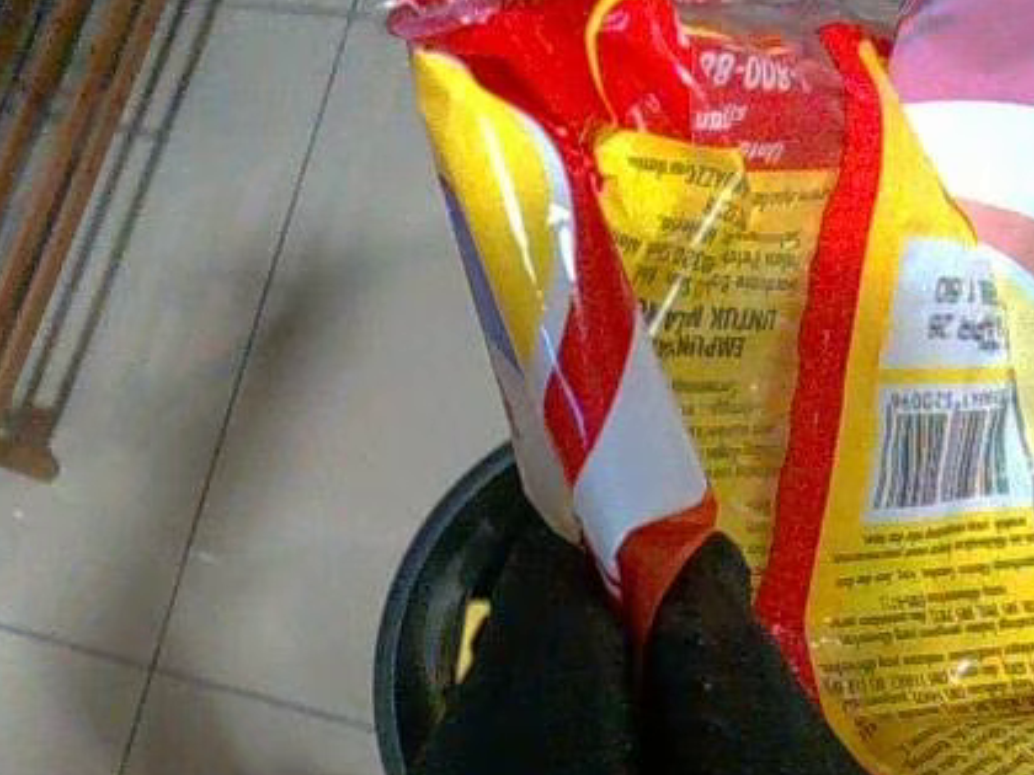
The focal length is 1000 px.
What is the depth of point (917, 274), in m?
0.124
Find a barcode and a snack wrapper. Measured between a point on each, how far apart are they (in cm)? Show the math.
Barcode: pixel (941, 456), depth ≈ 12.9 cm
Snack wrapper: pixel (907, 311), depth ≈ 12.5 cm
Difference in the image plane ≈ 1.9 cm
Depth difference = 12.9 - 12.5 = 0.4 cm
Total distance = sqrt(difference in the image plane^2 + depth difference^2) = sqrt(1.9^2 + 0.4^2) = 1.9 cm
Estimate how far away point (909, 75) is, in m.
0.122
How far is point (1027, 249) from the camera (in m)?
0.132
